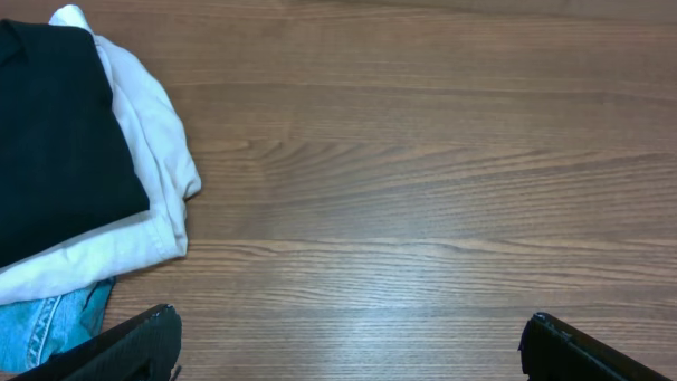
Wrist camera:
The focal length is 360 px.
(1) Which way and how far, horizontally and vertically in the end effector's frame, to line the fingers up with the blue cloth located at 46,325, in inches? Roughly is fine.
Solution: left by 10 / down by 6
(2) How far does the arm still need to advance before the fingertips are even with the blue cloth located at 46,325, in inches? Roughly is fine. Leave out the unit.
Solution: 6
